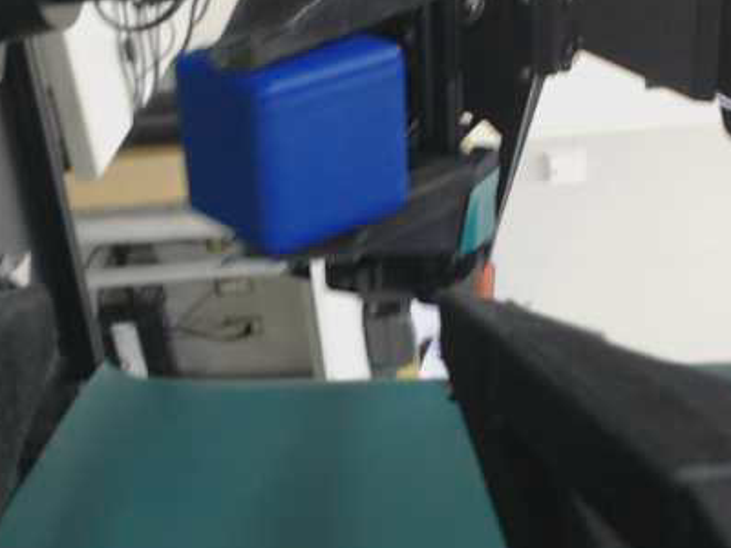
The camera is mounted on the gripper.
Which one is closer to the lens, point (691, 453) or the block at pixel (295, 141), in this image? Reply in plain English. Weighing point (691, 453) against the block at pixel (295, 141) for camera distance, the nearer is point (691, 453).
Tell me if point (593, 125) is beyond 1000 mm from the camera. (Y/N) Y
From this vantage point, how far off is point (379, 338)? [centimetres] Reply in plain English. Point (379, 338) has a depth from the camera of 223.6 cm.
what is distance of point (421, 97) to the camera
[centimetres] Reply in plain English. Relative to the camera, point (421, 97) sits at a depth of 31.8 cm.
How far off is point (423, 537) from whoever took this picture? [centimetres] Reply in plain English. Point (423, 537) appears at a camera distance of 73.3 cm.
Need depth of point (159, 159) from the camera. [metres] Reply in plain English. Relative to the camera, point (159, 159) sits at a depth of 1.862 m.
